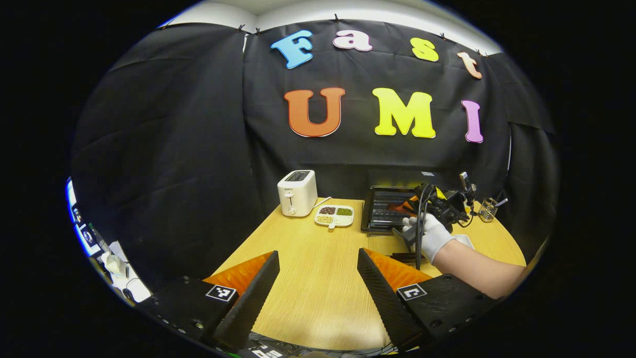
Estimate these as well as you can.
depth reading for the table near (311, 253) ... 44 cm
the table near (311, 253) to the oven near (389, 208) dist ... 34 cm
estimated 3D distance, the small divided dish near (334, 216) to the spot at (229, 113) ... 70 cm
